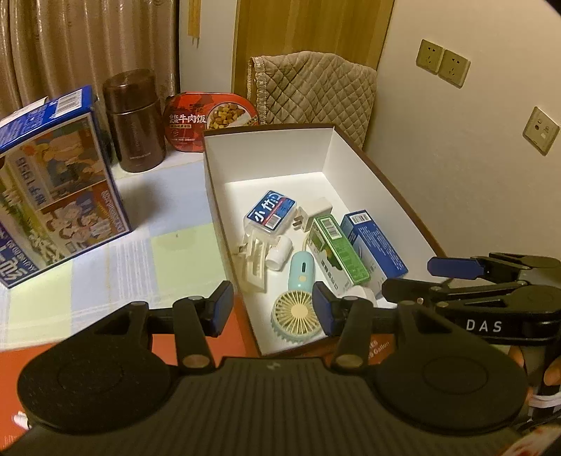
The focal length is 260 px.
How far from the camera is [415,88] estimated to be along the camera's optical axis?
2.084 feet

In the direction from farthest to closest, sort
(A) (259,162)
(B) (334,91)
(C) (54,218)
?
1. (B) (334,91)
2. (A) (259,162)
3. (C) (54,218)

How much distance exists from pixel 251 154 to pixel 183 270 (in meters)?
0.228

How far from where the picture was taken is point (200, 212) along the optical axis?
0.429 meters

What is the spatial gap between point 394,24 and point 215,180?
29.42 inches

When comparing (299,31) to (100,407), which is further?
(299,31)

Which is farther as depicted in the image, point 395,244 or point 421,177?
point 421,177

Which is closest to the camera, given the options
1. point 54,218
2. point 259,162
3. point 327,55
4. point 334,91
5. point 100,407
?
point 100,407

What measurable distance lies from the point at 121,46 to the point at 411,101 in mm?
1254

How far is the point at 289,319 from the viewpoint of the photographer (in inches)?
11.36

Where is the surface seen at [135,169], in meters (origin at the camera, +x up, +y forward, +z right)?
(0.108, 0.475, -0.281)

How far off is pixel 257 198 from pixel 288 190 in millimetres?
63

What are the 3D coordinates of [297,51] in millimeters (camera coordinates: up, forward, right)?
(444, 571, 63)

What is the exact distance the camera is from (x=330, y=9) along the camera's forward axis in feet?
1.665

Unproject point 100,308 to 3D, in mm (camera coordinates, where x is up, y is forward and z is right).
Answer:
(-119, 292, -241)

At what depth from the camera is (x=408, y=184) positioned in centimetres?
79.2

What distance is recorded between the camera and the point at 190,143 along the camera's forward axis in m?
0.525

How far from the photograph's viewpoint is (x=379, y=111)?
0.791 meters

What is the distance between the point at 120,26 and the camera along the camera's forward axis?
31.11 inches

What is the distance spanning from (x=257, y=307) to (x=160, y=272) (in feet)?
0.481

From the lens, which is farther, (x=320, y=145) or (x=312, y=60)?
(x=312, y=60)

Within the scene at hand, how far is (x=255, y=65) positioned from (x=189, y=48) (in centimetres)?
57.0

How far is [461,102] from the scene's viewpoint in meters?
0.521
